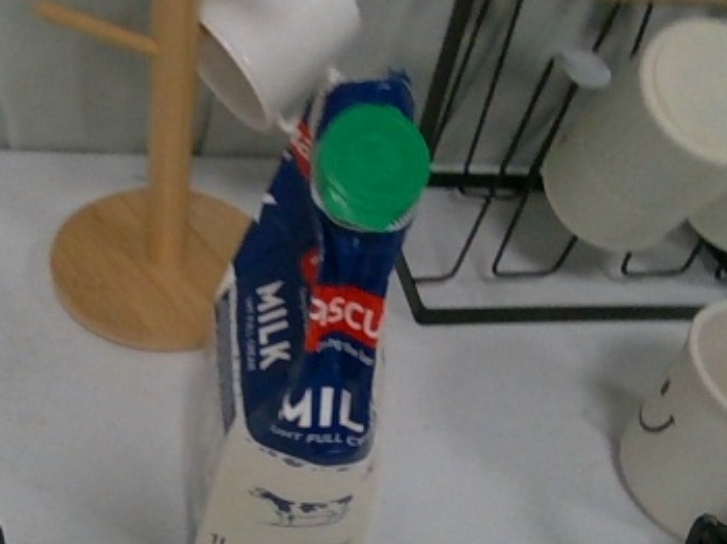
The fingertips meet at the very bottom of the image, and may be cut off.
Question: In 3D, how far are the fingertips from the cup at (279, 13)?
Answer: Around 31.8 cm.

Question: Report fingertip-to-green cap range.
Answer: Around 13.6 cm.

